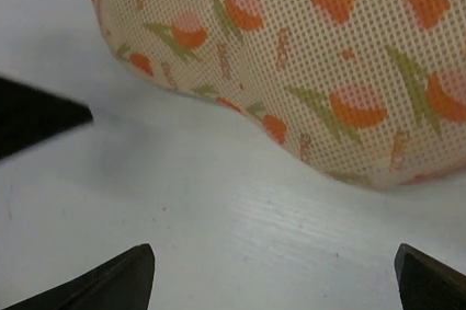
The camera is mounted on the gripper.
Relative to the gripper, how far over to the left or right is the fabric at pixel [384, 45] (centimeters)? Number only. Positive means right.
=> +5.4
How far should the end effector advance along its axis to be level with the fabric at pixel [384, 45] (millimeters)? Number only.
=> 105
